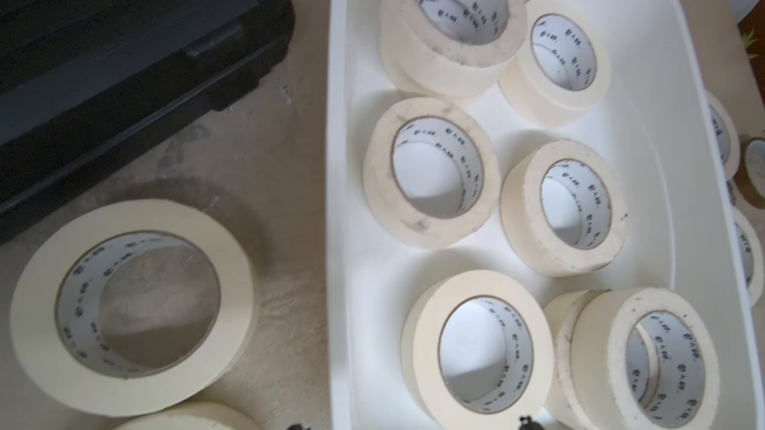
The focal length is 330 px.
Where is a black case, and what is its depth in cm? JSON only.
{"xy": [95, 56], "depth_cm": 17.4}
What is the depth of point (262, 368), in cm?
23.7
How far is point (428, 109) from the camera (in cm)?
27.1
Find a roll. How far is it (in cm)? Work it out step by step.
Pixel: (66, 356)
Edge pixels: (81, 216), (183, 399)
Span in pixels = √((183 − 81)² + (399 − 216)²) = 210 px
True span ≈ 11.6 cm
Depth = focal length × true span / span in pixels = 330 × 11.6 / 210 = 18.2 cm
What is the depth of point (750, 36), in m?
0.568
